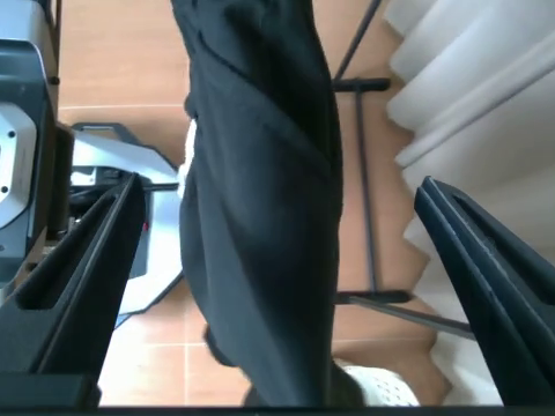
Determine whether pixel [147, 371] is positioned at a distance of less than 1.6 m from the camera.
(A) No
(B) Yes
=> B
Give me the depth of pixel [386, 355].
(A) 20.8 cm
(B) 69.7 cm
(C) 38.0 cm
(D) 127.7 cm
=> D
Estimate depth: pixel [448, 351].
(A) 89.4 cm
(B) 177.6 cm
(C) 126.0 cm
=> C
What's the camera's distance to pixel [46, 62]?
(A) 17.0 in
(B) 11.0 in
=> A
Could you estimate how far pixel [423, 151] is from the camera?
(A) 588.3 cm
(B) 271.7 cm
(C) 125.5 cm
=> C
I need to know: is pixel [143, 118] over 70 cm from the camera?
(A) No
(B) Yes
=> B
